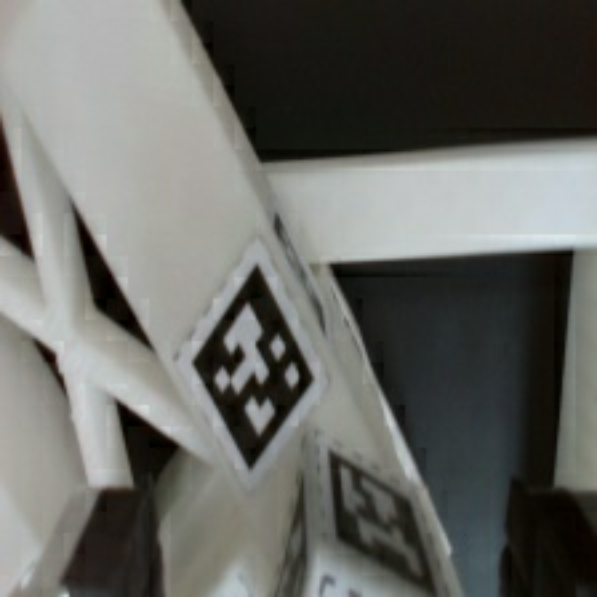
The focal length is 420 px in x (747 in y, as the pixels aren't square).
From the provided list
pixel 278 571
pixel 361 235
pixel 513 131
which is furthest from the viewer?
pixel 513 131

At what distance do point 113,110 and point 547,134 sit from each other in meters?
0.179

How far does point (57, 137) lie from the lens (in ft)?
0.311

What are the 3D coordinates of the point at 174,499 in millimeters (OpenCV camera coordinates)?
(-38, 34, 125)

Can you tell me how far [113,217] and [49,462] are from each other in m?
0.049

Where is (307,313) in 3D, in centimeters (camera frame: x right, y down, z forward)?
(0.1, 0.3, 10.1)

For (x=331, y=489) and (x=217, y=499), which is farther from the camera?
(x=217, y=499)

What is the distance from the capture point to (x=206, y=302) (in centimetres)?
10.0

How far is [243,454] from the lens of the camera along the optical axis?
106 mm

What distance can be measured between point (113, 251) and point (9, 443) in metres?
0.047

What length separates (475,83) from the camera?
0.184 meters

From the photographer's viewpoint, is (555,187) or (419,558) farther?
(555,187)

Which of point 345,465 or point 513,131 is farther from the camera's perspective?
point 513,131

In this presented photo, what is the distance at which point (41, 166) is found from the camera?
10.3 cm

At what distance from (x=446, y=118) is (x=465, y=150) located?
1.8 cm

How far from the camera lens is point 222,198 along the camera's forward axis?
0.097 metres

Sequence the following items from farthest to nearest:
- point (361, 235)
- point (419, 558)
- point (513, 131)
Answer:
point (513, 131)
point (361, 235)
point (419, 558)

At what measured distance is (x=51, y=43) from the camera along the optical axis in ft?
0.302

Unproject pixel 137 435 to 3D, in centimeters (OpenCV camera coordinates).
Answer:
(-7.8, 3.8, 19.9)

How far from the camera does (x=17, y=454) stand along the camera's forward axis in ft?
0.373

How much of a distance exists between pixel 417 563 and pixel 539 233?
0.395 ft

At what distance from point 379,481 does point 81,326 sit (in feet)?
0.259

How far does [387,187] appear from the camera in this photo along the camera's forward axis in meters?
0.164
